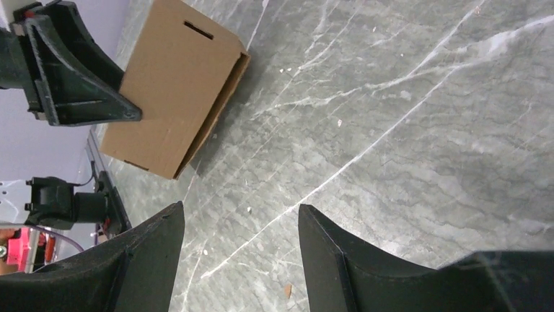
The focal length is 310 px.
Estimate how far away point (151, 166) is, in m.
0.373
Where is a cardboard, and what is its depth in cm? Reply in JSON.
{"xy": [190, 61], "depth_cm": 30.7}
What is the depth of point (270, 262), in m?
0.298
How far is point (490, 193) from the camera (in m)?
0.176
